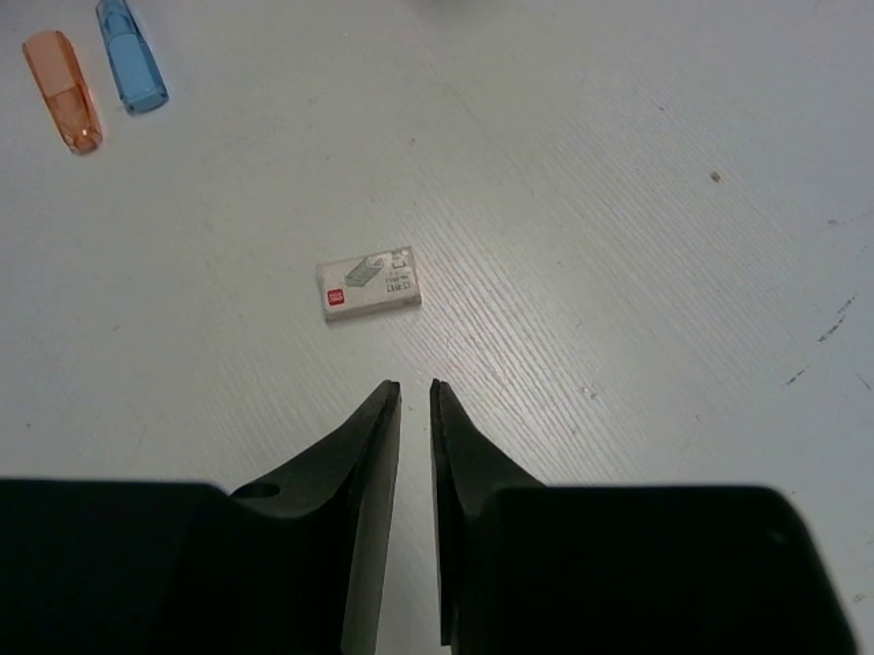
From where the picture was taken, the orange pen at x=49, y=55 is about 13.1 in away.
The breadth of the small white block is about 1.2 in.
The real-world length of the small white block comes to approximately 2.1 in.
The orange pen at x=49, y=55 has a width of 1.0 in.
